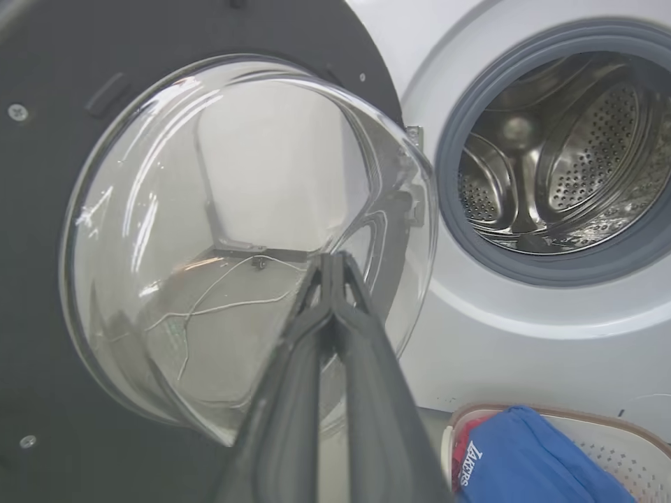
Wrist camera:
The estimated depth of point (49, 188) from the camera is 16.2 centimeters.
Of point (651, 207) and point (71, 117), the one sitting further away is point (651, 207).
Seen from the camera, point (159, 214) lies at a depth of 20.6 centimeters.
From where the picture was taken, point (79, 168) is about 17.1 centimeters away.
